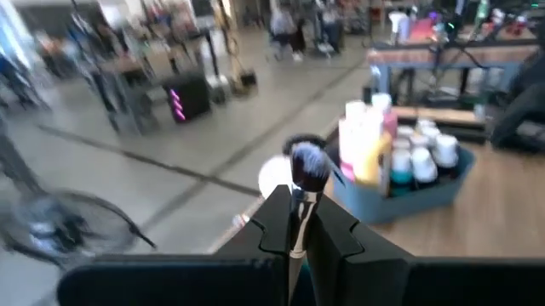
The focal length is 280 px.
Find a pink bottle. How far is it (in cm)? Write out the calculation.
Location: (381, 100)
Opposite edges: (379, 93), (394, 138)
Span in pixels = √((394 - 379)² + (138 - 93)²) = 47 px
True span ≈ 7.4 cm
Depth = focal length · true span / span in pixels = 280 · 7.4 / 47 = 44.1 cm
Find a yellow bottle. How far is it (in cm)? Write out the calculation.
Location: (371, 162)
Opposite edges: (369, 186), (375, 112)
Span in pixels = √((375 - 369)² + (186 - 112)²) = 74 px
True span ≈ 10.3 cm
Depth = focal length · true span / span in pixels = 280 · 10.3 / 74 = 39.0 cm
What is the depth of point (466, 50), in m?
1.326
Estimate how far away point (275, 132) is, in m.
2.926
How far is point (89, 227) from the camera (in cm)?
131.6
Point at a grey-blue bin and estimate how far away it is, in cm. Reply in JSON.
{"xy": [375, 209], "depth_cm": 39.5}
